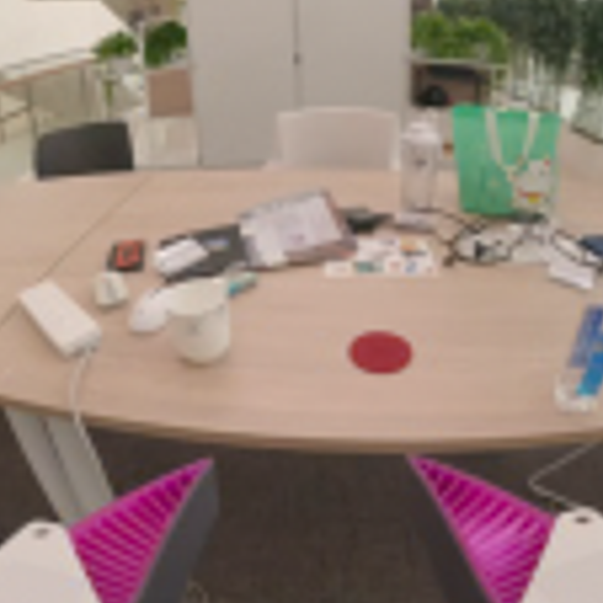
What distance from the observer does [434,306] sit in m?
0.766

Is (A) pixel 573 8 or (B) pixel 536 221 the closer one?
(B) pixel 536 221

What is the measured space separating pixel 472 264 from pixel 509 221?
0.835 feet

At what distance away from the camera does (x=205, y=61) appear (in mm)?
3009

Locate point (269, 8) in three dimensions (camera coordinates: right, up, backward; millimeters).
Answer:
(-242, 2051, -2800)

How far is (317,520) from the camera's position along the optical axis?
1.436 meters

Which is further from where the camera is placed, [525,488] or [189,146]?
[189,146]

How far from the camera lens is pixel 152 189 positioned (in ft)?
4.356

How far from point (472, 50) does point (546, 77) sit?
1.460 meters

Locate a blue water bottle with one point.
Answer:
(594, 354)

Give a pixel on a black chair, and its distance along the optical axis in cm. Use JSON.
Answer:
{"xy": [82, 152], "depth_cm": 173.4}

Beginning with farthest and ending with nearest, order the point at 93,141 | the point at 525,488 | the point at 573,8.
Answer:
the point at 573,8 → the point at 93,141 → the point at 525,488

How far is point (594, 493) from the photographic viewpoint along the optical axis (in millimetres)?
1321

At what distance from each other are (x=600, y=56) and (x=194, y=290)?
13.575 feet

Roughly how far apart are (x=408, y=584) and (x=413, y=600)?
0.201 ft

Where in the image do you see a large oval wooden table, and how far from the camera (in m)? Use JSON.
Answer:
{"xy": [40, 269], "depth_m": 0.922}

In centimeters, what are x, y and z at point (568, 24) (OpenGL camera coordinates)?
(248.0, 258.2, -323.1)

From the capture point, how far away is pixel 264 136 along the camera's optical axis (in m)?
3.266

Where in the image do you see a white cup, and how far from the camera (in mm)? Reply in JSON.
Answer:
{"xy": [200, 322], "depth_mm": 612}

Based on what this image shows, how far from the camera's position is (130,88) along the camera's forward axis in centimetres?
334.8

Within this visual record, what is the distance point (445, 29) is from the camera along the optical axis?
294.0 cm
